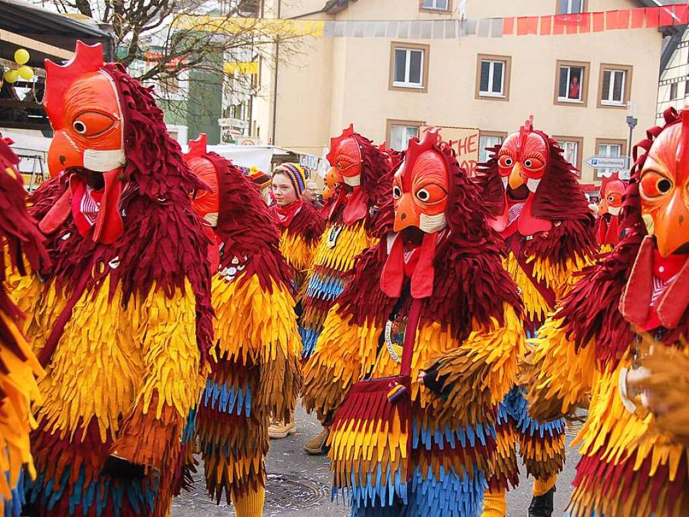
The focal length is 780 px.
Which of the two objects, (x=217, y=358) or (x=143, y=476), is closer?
(x=143, y=476)

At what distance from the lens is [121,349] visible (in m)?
2.76

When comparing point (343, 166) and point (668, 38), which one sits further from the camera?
point (668, 38)

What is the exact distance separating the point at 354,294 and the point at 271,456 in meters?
3.16

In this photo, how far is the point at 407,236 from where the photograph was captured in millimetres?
3344

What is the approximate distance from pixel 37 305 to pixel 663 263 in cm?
215

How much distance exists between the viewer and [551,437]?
474cm

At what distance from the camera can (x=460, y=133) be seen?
24.2m

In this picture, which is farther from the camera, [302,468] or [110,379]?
[302,468]

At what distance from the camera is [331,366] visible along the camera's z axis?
11.2ft

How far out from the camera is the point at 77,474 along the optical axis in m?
2.62

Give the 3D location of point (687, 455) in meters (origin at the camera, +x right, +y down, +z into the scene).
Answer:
(0.93, 0.53, 2.10)

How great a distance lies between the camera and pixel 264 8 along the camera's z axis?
1101 inches

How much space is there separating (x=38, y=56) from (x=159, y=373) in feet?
16.9

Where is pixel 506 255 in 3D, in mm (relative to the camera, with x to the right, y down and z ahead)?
(729, -12, 3496)

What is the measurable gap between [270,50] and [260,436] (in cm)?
2457

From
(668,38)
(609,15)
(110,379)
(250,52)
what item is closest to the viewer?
(110,379)

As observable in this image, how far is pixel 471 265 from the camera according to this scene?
10.5ft

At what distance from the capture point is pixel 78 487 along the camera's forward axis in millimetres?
2625

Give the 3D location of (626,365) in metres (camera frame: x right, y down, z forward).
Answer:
(0.85, 0.32, 2.34)

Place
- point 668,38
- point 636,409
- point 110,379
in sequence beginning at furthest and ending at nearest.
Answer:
point 668,38, point 110,379, point 636,409

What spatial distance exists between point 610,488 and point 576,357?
50 cm

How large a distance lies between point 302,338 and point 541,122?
20616 mm
